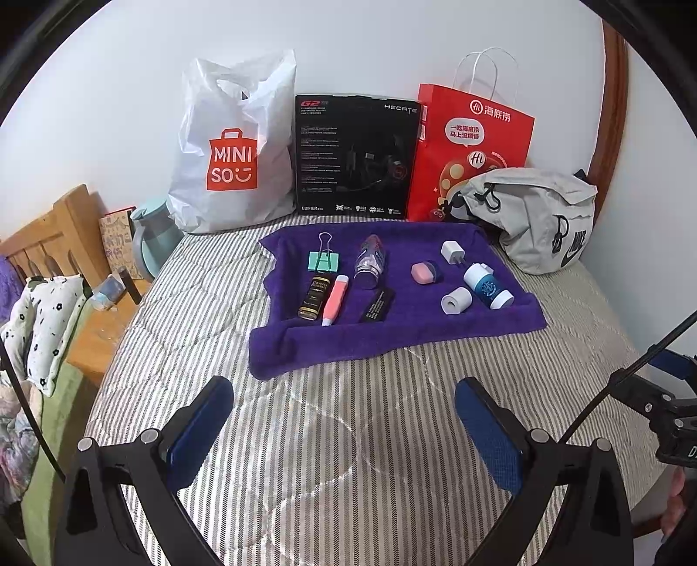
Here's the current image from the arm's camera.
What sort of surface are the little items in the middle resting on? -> They are resting on a purple cloth laid over a striped, quilted cover.
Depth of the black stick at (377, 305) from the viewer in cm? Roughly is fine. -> 32 centimetres.
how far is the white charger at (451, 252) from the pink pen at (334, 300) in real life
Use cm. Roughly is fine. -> 20 centimetres.
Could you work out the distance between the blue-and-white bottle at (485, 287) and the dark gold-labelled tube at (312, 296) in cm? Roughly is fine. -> 23 centimetres.
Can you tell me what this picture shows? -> A black two-fingered gripper is reaching toward small items on a purple cloth over a striped quilted surface, with bags and a black box lined up against a white wall behind them.
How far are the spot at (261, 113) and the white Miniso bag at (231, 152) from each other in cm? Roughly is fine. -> 8 centimetres.
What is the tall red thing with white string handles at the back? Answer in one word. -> Bag
